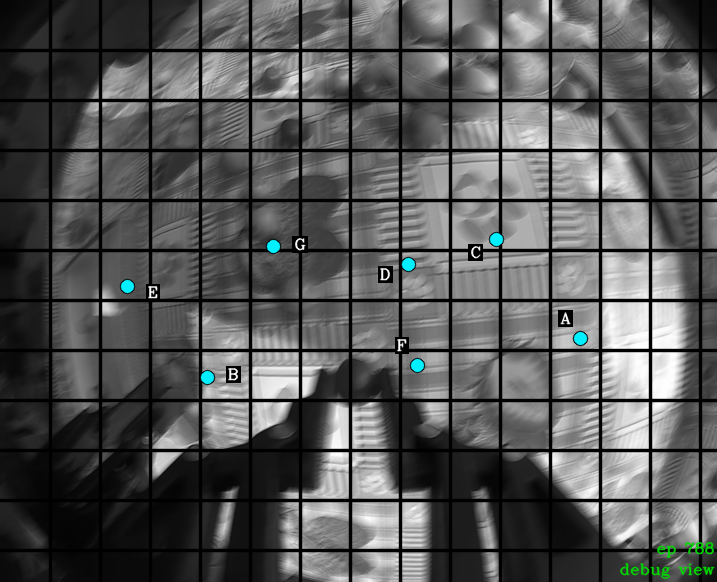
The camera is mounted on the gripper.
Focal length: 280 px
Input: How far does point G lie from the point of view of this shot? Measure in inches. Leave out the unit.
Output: 7.1
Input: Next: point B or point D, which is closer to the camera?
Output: point D
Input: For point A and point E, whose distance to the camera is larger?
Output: point E
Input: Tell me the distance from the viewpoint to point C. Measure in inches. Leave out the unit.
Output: 5.8
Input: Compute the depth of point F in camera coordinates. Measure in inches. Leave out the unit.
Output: 6.1
